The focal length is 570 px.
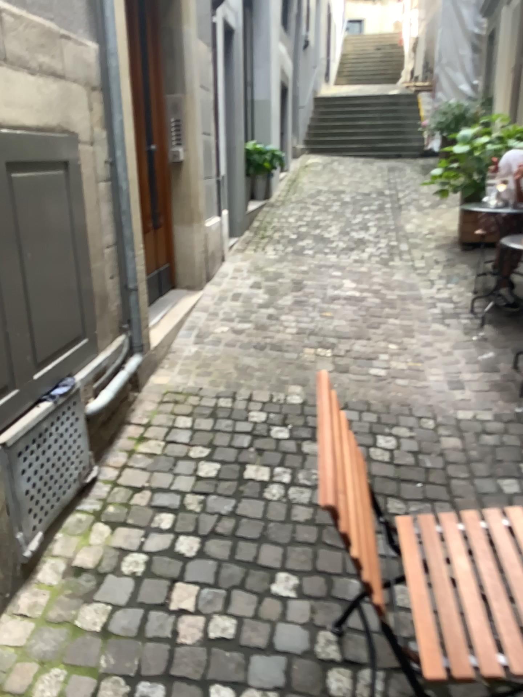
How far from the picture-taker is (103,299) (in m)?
2.41

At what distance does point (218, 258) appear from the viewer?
4547 mm

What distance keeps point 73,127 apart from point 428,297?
2.95 metres

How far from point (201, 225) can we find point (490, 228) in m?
2.13

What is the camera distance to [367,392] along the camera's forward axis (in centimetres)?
293

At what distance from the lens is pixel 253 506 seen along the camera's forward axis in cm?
212

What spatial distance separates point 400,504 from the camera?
7.02 feet

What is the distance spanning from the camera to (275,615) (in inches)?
66.7

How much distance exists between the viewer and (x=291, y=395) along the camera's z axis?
2867mm

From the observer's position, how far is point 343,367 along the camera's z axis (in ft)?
10.4

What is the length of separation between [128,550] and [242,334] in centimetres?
185

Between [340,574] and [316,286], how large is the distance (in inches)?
113

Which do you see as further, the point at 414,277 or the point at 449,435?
the point at 414,277

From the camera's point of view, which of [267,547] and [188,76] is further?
[188,76]

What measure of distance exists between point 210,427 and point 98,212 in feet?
3.43

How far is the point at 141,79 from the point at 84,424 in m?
2.26

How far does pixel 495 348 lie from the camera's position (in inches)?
133

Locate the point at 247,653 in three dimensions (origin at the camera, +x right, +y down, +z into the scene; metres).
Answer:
(-0.03, 0.86, 1.58)

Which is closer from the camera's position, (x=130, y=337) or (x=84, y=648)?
(x=84, y=648)

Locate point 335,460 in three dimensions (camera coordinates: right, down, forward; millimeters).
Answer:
(145, 232, 1107)

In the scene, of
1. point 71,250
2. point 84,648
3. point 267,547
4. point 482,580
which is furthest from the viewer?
point 71,250

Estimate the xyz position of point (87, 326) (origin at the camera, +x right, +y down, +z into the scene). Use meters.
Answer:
(-0.67, -0.05, 2.21)

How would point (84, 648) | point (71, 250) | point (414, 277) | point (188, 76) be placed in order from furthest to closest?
point (414, 277) > point (188, 76) > point (71, 250) > point (84, 648)
